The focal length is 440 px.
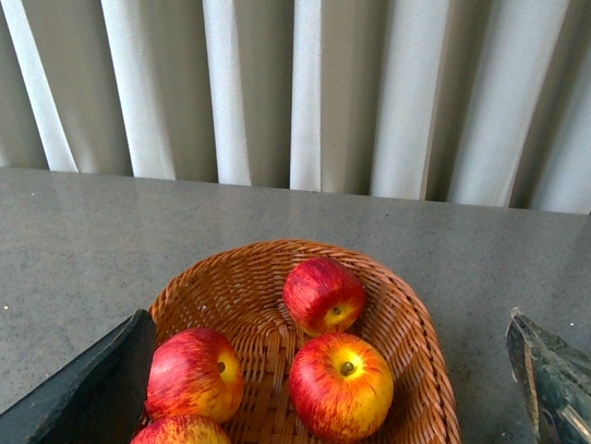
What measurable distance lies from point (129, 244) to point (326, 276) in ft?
1.029

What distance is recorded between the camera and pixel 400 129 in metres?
0.636

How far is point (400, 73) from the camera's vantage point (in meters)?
0.597

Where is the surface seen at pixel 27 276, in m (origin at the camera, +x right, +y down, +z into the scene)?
(-0.318, 0.065, 0.505)

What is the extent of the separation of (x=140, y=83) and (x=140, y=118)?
0.191ft

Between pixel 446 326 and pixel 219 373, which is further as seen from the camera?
pixel 446 326

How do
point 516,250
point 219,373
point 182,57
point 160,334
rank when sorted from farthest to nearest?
point 182,57, point 516,250, point 160,334, point 219,373

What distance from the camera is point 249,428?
31.9cm

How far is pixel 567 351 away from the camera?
3.23 inches

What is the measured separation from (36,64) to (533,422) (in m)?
0.740

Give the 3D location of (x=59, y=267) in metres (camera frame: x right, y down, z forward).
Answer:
(-0.288, 0.056, 0.520)

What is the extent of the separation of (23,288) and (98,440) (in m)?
0.496

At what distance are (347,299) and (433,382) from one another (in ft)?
0.333

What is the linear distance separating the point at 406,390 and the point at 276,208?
1.252 feet

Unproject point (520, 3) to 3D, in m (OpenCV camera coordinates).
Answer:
(0.273, -0.264, 0.534)

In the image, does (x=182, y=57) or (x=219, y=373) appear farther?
(x=182, y=57)

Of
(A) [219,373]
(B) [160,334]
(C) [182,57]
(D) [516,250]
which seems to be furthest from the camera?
(C) [182,57]

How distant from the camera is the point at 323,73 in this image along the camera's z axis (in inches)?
23.23

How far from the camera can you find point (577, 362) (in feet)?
0.258

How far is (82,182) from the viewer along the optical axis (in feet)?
2.402

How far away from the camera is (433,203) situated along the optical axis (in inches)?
26.96

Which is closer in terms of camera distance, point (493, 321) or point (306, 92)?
point (493, 321)

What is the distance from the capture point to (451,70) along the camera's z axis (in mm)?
605
